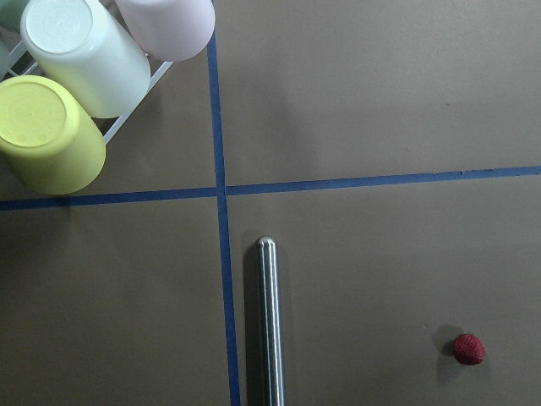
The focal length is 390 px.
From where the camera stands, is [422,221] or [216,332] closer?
[216,332]

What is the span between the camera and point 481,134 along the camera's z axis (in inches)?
17.24

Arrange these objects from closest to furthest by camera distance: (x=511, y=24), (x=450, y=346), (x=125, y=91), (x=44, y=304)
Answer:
(x=125, y=91), (x=44, y=304), (x=450, y=346), (x=511, y=24)

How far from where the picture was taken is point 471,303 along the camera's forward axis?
420 mm

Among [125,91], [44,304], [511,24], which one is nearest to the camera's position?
[125,91]

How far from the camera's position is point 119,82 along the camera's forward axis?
297 millimetres

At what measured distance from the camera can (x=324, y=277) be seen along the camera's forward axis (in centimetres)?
41.1

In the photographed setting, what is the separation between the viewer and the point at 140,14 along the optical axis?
288 mm

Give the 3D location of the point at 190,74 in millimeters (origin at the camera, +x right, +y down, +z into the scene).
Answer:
(-86, -139, 418)

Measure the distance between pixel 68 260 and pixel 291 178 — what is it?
240 millimetres

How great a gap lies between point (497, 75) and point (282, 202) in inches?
11.27

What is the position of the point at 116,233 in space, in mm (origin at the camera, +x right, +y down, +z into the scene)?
(-157, 29, 398)

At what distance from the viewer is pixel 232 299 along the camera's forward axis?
1.316 ft

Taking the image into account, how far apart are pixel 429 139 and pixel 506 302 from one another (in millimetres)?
195

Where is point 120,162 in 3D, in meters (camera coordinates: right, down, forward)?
(-0.155, -0.044, 0.405)

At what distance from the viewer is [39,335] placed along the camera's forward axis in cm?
38.3

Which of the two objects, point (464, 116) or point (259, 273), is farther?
point (464, 116)

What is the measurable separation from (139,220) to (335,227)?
202 millimetres

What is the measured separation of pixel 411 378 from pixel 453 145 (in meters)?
0.253

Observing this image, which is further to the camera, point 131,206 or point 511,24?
point 511,24

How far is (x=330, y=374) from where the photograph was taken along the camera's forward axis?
0.402 m

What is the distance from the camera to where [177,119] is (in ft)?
1.356

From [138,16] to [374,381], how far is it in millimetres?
397
